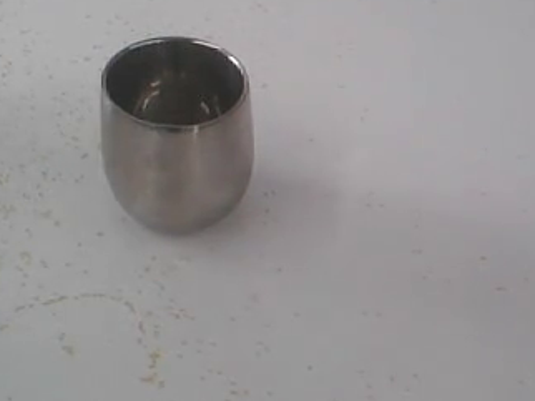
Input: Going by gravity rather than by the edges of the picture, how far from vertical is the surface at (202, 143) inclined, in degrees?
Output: 6
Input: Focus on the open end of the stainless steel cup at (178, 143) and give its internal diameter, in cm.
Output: 6.0
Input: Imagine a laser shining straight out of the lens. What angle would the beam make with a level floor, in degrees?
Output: 45
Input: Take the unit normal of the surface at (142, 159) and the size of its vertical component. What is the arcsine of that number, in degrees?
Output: 2
